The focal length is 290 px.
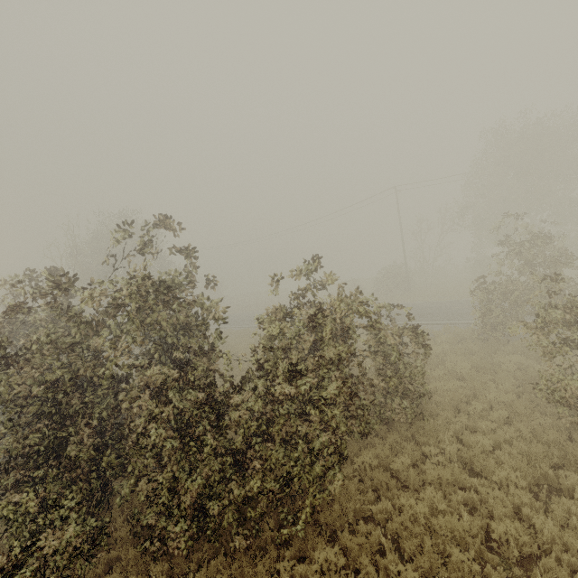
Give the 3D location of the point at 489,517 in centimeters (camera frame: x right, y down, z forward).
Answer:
(427, 486, 616)

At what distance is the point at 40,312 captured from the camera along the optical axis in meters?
9.09

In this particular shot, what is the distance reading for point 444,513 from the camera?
6.27 metres

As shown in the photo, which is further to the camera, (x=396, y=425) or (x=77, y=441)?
(x=396, y=425)

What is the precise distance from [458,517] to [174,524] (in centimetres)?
578

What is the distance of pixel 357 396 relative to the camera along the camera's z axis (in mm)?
6656

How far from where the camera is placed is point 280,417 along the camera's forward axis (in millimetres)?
6273

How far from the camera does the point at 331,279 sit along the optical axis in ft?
24.5

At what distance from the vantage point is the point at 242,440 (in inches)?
258

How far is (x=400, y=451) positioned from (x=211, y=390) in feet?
19.0

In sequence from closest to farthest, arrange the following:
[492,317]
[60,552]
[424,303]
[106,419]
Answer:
[60,552] → [106,419] → [492,317] → [424,303]

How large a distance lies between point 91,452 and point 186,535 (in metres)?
2.66

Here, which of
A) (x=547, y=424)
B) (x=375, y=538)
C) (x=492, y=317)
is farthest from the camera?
(x=492, y=317)

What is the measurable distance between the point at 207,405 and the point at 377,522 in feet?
15.2

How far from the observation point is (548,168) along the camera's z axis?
79.0ft

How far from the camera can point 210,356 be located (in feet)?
27.1

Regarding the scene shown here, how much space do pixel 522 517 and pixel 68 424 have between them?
10.2 metres

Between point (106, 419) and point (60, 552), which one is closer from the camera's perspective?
point (60, 552)

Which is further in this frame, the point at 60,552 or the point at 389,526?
the point at 389,526

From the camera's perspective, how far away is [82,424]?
6.70 metres

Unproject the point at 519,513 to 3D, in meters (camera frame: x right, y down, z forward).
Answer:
(4.79, 4.66, 6.00)

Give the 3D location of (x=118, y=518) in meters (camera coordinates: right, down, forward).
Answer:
(-4.38, 5.92, 7.44)

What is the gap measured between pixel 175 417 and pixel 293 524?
11.1ft
